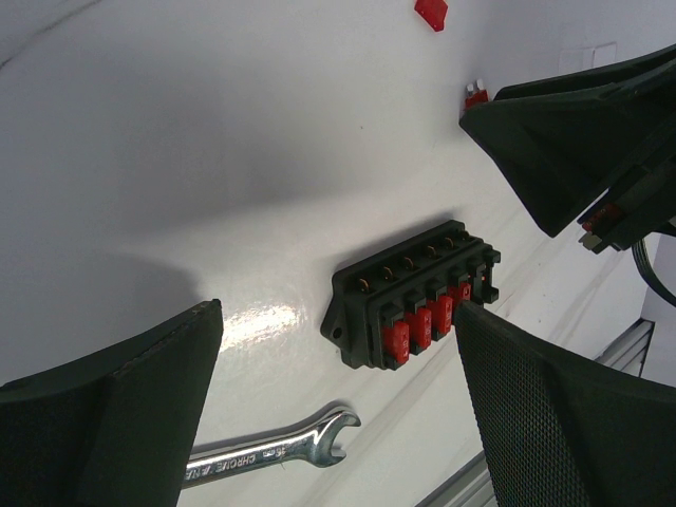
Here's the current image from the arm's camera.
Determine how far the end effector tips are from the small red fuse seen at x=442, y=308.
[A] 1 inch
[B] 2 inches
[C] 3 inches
C

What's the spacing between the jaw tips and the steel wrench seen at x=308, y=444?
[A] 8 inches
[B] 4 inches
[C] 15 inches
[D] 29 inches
B

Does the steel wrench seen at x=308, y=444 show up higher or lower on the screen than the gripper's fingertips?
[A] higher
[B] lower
B

